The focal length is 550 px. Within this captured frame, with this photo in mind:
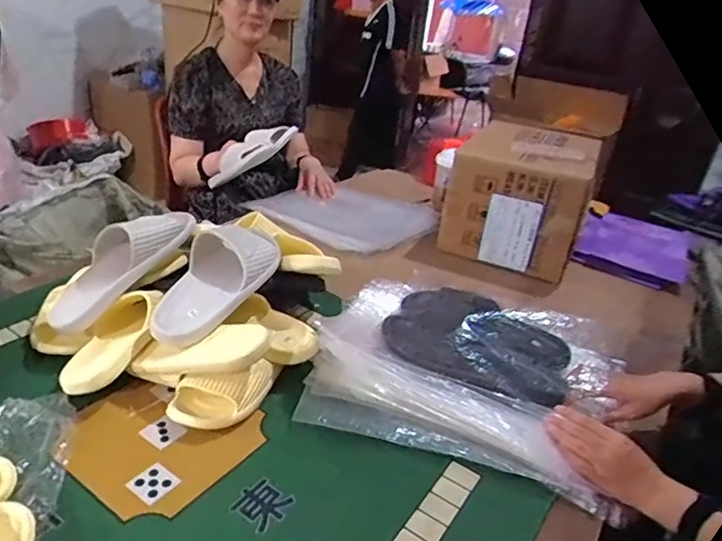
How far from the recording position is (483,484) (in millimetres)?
668

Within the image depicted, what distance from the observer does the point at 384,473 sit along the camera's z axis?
0.67 m

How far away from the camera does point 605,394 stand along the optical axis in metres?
0.77

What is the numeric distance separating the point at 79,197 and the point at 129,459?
856 mm

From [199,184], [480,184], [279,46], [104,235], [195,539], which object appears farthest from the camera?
[279,46]

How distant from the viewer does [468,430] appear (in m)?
0.71

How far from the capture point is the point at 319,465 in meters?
0.67

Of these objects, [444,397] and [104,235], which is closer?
[444,397]

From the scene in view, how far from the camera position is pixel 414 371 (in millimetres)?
733

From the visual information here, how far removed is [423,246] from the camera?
124.7 centimetres

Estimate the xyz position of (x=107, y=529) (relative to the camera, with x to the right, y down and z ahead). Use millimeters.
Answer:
(-267, 272, 576)

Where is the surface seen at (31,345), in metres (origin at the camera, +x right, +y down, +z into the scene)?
(-0.479, 0.109, 0.795)

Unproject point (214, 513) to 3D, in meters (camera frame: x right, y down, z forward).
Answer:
(-0.162, 0.268, 0.605)

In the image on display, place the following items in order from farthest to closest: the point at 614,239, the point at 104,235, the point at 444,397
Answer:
the point at 614,239, the point at 104,235, the point at 444,397

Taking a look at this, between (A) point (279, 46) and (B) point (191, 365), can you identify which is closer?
(B) point (191, 365)

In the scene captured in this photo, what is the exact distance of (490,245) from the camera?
1227 millimetres

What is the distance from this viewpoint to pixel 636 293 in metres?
1.23

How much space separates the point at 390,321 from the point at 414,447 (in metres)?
0.23

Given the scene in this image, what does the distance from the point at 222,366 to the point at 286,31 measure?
2.21 m

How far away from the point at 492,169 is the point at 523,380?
54.1 centimetres

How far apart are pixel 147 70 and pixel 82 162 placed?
0.52m

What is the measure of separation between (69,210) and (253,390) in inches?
32.02

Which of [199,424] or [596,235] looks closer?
[199,424]
